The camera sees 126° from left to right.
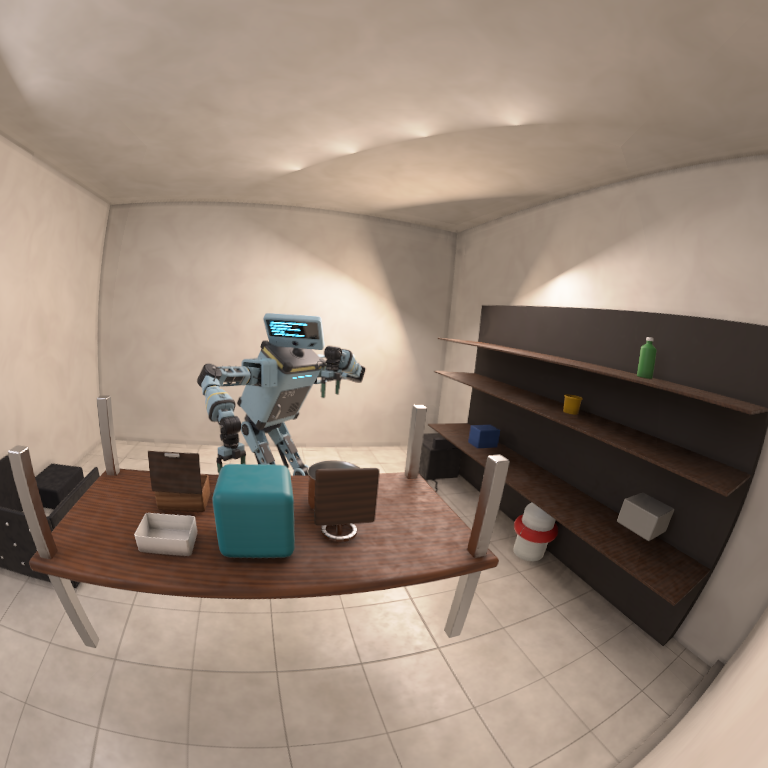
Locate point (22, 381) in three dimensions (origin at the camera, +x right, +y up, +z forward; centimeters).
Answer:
(-268.3, 1.9, 160.8)

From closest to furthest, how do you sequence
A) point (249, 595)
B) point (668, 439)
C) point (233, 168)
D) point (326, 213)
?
point (249, 595)
point (668, 439)
point (233, 168)
point (326, 213)

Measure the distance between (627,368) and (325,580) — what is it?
1854 mm

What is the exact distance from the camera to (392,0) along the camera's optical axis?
2.189 feet

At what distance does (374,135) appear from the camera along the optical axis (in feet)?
5.720

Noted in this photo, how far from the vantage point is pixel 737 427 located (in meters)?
0.992

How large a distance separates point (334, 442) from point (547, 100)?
3.651 m

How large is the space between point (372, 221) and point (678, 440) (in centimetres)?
341.5

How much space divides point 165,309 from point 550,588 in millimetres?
4070

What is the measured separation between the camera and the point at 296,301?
136.65 inches

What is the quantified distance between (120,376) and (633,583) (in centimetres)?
470.4

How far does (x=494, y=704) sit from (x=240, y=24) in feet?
9.499

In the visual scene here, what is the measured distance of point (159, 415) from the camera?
324.2 centimetres

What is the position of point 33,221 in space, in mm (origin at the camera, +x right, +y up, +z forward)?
(-2590, 1201, 1446)

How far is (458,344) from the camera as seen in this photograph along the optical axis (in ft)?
12.500

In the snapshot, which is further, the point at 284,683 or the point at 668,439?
the point at 668,439

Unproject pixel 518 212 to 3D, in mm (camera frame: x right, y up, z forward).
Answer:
(1211, 1544, 2738)

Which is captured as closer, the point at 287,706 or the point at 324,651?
the point at 287,706

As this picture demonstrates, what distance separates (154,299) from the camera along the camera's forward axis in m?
3.005

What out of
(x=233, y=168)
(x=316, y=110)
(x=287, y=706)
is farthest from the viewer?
(x=233, y=168)

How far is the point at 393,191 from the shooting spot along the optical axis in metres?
2.709

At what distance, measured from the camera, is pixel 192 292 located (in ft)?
10.245

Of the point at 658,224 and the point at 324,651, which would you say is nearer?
the point at 324,651
